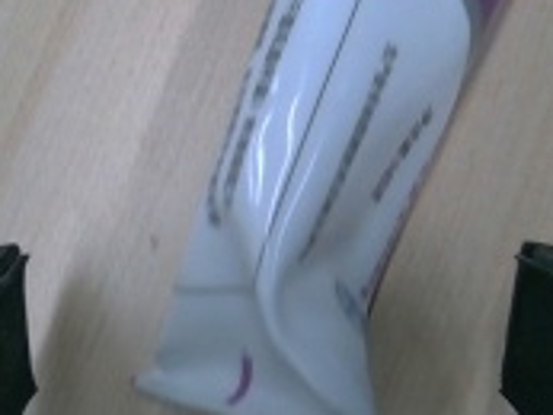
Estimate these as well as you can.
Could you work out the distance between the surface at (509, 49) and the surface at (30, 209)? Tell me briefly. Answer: Around 89 mm.
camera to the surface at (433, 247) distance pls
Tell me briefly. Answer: 122 mm.
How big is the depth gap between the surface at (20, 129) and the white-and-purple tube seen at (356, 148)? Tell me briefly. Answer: Roughly 24 mm.
